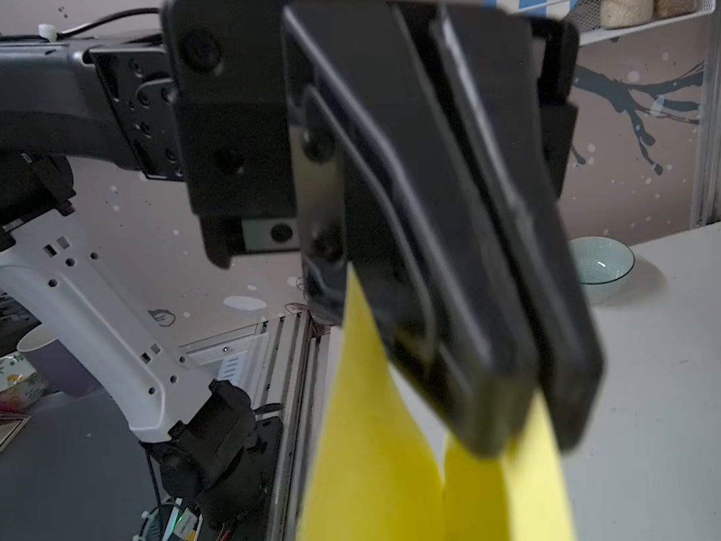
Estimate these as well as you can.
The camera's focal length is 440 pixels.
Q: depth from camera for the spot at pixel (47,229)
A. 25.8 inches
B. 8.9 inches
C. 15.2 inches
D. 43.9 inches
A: C.
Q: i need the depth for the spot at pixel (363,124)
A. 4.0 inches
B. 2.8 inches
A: B.
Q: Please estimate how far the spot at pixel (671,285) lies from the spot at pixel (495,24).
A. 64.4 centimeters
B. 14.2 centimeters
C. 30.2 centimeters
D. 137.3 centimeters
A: A.
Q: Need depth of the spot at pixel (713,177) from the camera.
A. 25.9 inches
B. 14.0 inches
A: A.
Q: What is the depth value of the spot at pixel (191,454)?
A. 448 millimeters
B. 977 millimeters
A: A.
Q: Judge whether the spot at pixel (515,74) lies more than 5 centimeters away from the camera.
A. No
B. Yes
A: B.
